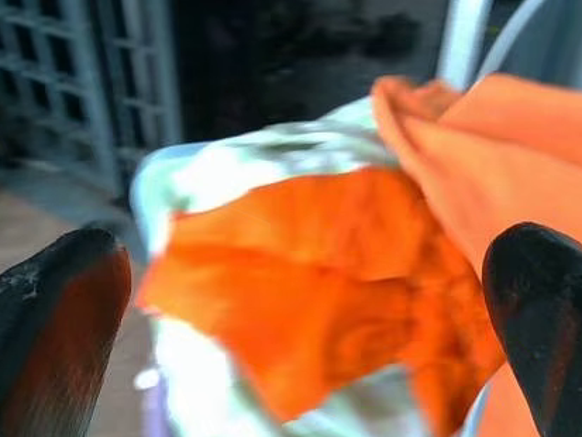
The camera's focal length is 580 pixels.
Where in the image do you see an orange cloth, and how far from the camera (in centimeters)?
(312, 278), 25 cm
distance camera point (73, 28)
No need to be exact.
Approx. 108 cm
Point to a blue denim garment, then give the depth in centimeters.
I can't find the blue denim garment in this picture.
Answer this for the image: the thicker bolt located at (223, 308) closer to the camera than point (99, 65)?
I don't see any thicker bolt in this image.
